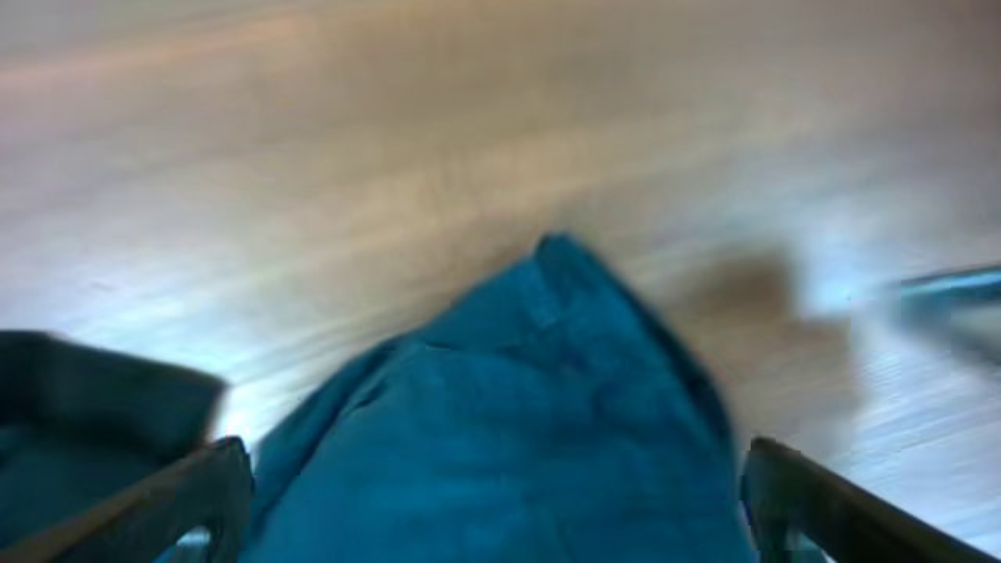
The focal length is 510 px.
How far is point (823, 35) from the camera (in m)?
0.37
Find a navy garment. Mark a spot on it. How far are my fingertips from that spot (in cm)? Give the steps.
Where the fingertips would meet: pixel (496, 462), depth ≈ 9.5 cm
Navy garment: pixel (516, 437), depth ≈ 29.7 cm
Forward = object depth − fingertip depth = 29.7 − 9.5 = 20.2 cm
Right of the fingertips ≈ 1.0 cm
Down from the fingertips ≈ 5.7 cm
Distance = √(forward² + right² + down²) = √(20.2² + 1.0² + 5.7²) = 21.0 cm
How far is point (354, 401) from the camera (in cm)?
29.1
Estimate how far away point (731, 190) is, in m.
0.35
